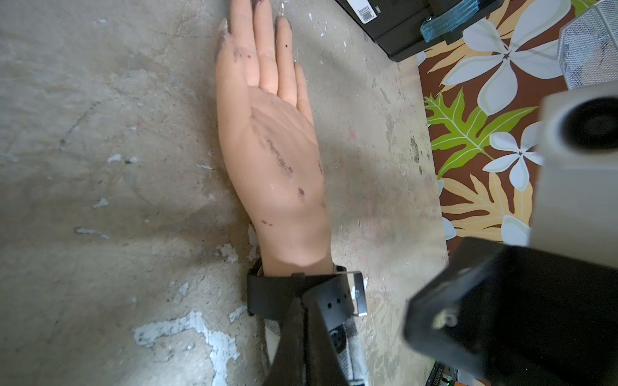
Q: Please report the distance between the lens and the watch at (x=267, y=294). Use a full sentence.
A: From the viewpoint of this photo, the watch at (x=267, y=294) is 4.6 in away.
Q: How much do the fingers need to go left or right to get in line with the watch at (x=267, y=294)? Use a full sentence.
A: For the fingers to line up with the watch at (x=267, y=294), the hand should shift 0.8 in left.
